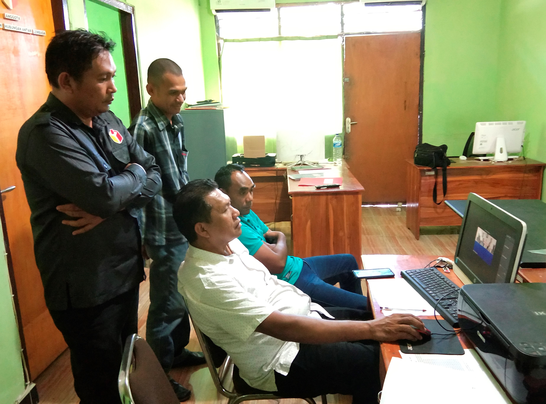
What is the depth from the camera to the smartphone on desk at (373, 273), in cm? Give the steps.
Opposite edges: (354, 274), (393, 272)
Physical span parallel to the image plane: about 14.8 cm
Apparent span = sqrt((393 - 354)^2 + (274 - 272)^2) = 39 px
Focal length: about 420 px
Depth = focal length * physical span / apparent span = 420 * 14.8 / 39 = 159.4 cm
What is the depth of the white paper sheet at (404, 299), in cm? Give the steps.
Opposite edges: (373, 306), (432, 306)
Physical span parallel to the image plane: about 19.4 cm
Apparent span = 432 - 373 = 59 px
Depth = focal length * physical span / apparent span = 420 * 19.4 / 59 = 138.1 cm
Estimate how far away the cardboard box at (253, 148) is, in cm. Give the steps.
Opposite edges: (254, 135), (254, 158)
Physical span parallel to the image plane: about 21.6 cm
Apparent span = 158 - 135 = 23 px
Depth = focal length * physical span / apparent span = 420 * 21.6 / 23 = 394.4 cm
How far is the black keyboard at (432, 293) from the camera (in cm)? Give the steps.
Opposite edges: (402, 270), (457, 325)
Physical span parallel to the image plane: about 25.8 cm
Apparent span = sqrt((457 - 402)^2 + (325 - 270)^2) = 78 px
Depth = focal length * physical span / apparent span = 420 * 25.8 / 78 = 138.9 cm
